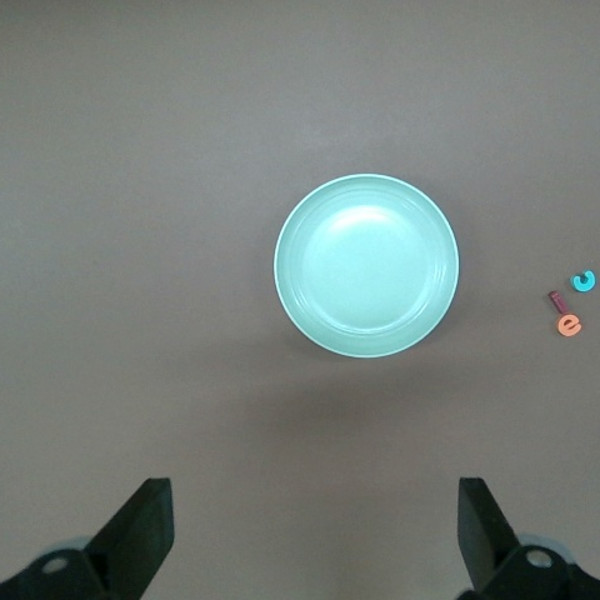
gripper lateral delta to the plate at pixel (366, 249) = Right by 0.031 m
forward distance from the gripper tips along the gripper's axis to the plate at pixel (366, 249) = 0.378 m
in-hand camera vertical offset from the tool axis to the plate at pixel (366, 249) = Up by 0.091 m
